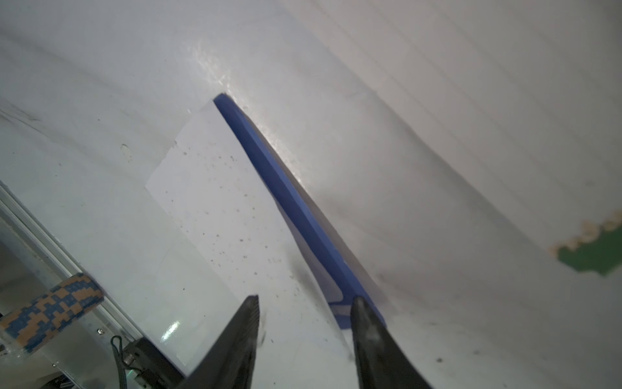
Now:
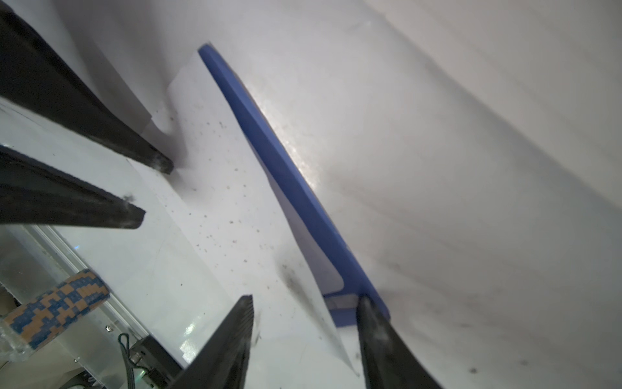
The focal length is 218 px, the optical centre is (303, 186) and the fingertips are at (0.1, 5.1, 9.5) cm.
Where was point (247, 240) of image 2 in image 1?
[256, 254]
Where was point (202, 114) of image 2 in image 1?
[215, 150]
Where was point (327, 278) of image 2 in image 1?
[329, 289]
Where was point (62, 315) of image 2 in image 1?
[57, 319]
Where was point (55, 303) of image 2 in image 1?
[51, 307]
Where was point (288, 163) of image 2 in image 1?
[291, 191]
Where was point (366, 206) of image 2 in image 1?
[357, 228]
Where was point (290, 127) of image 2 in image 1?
[297, 162]
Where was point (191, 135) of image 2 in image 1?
[203, 167]
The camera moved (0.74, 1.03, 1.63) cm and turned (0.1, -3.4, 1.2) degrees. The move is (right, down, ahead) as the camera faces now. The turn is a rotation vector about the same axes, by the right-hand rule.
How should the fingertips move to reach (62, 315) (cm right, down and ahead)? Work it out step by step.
Same point in image 1: (57, 319)
Lens distortion: small
With the camera's turn undone = (57, 319) rotated by (-0.1, 3.4, -1.2) degrees = (87, 316)
Shift in x = 87 − 62 = 25 px
Pixels from centre = 87 − 303 = -216 px
Depth = (focal length × move right − pixels from centre × move ahead) ÷ shift = (218 × 0.74 − (-216) × 1.63) ÷ 25 = (161.32 − (-352.08)) ÷ 25 = 513.4 ÷ 25 = 20.5 cm
Right of the camera ≈ -22.8 cm
Down from the camera ≈ 11.4 cm
Offset = (right, down, depth) − fingertips = (-22.8, 11.4, 20.5) − (0.1, 5.1, 9.5) = (-22.9, 6.3, 11.0) cm
If I closed now, would that point be between the fingertips? no
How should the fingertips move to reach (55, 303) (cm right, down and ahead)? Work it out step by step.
Same point in image 1: (51, 307)
Lens distortion: small
With the camera's turn undone = (51, 307) rotated by (-0.1, 3.4, -1.2) degrees = (81, 305)
Shift in x = 81 − 55 = 26 px
Pixels from centre = 81 − 303 = -222 px
Depth = (focal length × move right − pixels from centre × move ahead) ÷ shift = (218 × 0.74 − (-222) × 1.63) ÷ 26 = (161.32 − (-361.86)) ÷ 26 = 523.18 ÷ 26 = 20.1 cm
Right of the camera ≈ -22.9 cm
Down from the camera ≈ 10.1 cm
Offset = (right, down, depth) − fingertips = (-22.9, 10.1, 20.1) − (0.1, 5.1, 9.5) = (-23.0, 5.0, 10.6) cm
If I closed now, would that point be between the fingertips? no
